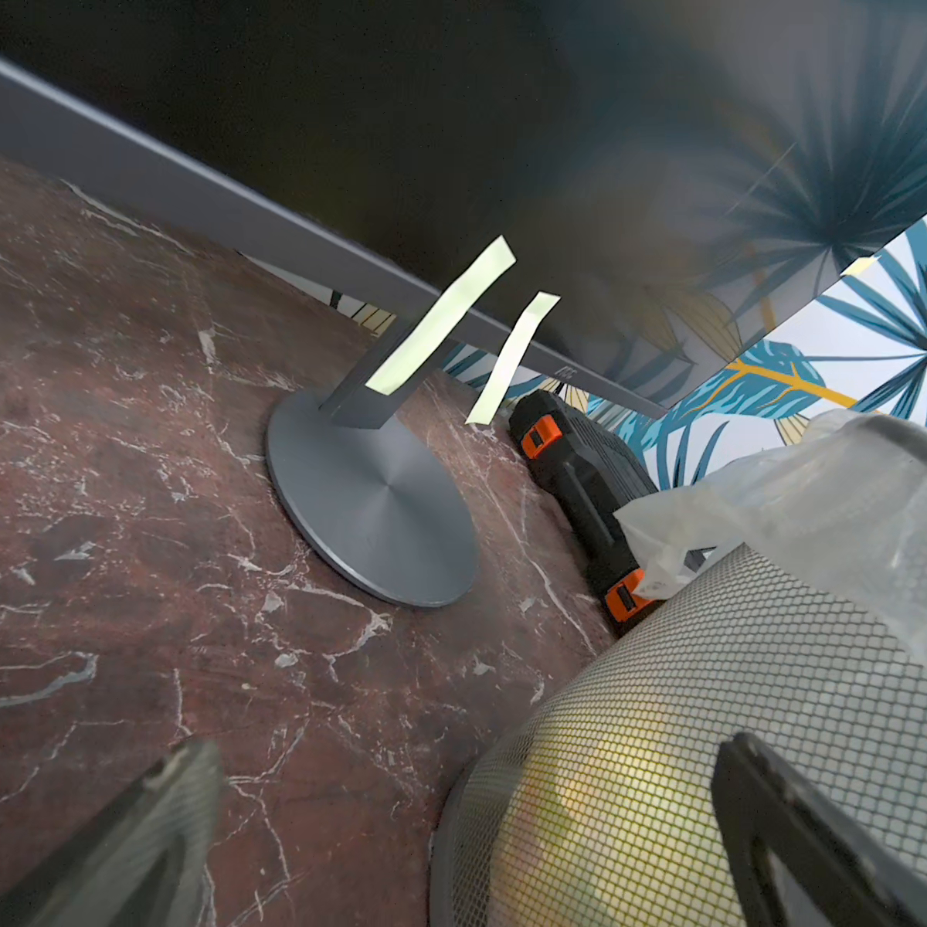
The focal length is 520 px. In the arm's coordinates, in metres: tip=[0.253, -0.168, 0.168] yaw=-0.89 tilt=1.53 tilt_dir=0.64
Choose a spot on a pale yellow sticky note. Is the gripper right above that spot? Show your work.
Pale yellow sticky note: pixel (495, 259)
Where the gripper would land: below the picture
Error right in the picture ≈ -0.028 m
Error up in the picture ≈ 0.158 m
Picture right, in the arm's axes = (cos(yaw), sin(yaw)) = (cos(-0.89), sin(-0.89)) = (0.629, -0.777)
Picture up, in the arm's axes = (-sin(yaw), cos(yaw)) = (0.777, 0.629)
Move = error right × picture right + error up × picture up = -0.028 × (0.629, -0.777) + 0.158 × (0.777, 0.629) = (0.105, 0.121) m
New position = tip + move = (0.253, -0.168) + (0.105, 0.121) = (0.358, -0.047) m
Distance to move = √(0.105² + 0.121²) = 0.160 m
Lined up (within 0.02 m)? 0.160 ≥ 0.02, so no
